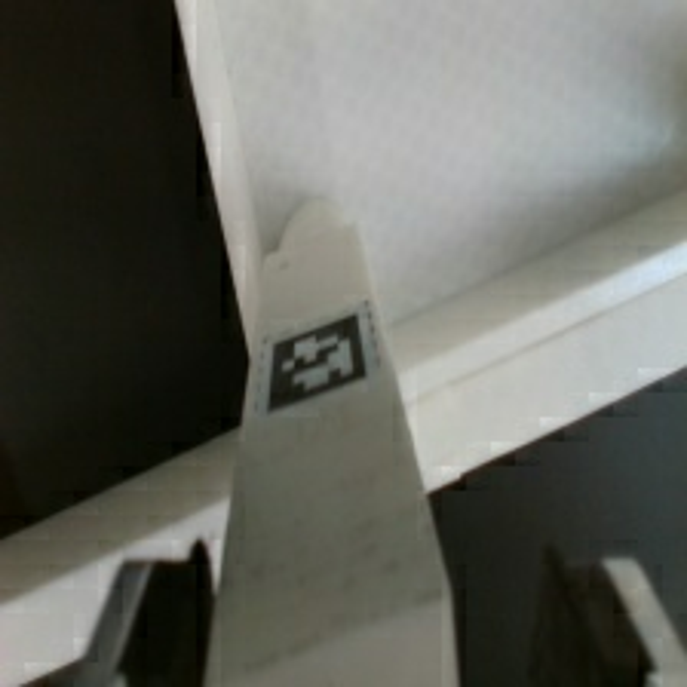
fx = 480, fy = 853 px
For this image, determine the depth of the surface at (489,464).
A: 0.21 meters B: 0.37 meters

A

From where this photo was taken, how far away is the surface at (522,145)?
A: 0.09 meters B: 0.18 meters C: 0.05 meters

B

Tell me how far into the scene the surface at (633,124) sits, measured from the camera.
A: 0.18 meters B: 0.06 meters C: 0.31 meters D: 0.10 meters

A

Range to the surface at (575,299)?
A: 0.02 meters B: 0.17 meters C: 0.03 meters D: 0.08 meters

B

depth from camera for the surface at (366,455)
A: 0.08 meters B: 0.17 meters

A

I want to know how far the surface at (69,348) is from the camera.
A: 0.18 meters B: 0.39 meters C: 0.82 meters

A

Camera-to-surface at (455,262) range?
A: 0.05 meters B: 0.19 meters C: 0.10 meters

B

